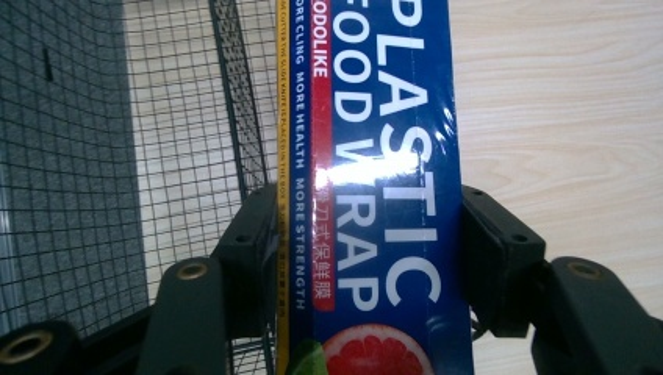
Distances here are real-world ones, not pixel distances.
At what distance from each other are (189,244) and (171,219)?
3.0cm

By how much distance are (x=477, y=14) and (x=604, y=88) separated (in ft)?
0.530

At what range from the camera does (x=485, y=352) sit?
1.103ft

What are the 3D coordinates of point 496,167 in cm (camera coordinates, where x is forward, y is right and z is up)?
(35.2, 17.1, 2.1)

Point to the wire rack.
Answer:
(180, 141)

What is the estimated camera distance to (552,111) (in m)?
0.362

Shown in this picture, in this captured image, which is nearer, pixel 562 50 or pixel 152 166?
pixel 152 166

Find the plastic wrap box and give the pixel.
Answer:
[376,194]

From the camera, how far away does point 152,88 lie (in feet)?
1.083

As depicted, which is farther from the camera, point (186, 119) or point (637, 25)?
point (637, 25)

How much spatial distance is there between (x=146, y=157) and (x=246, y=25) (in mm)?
163

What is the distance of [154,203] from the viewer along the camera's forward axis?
322mm

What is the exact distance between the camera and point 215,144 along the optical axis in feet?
1.088

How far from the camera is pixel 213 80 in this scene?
0.336 meters

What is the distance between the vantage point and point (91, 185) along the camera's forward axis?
0.375 metres

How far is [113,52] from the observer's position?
1.137 feet

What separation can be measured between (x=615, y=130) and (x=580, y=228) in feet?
0.381

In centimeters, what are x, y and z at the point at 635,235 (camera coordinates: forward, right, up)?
(35.9, 32.4, -5.1)
